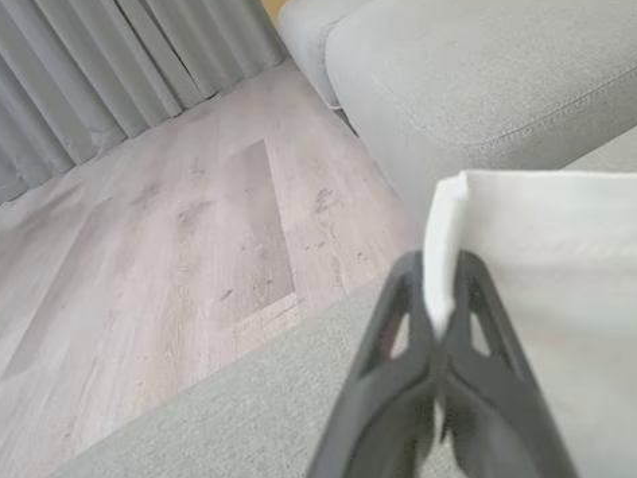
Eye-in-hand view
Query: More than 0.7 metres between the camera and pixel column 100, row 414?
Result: yes
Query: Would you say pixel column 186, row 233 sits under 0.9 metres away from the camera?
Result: no
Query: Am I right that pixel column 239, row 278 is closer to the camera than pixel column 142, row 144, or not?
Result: yes
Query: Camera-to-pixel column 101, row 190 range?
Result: As far as I can tell, pixel column 101, row 190 is 2.94 metres from the camera.
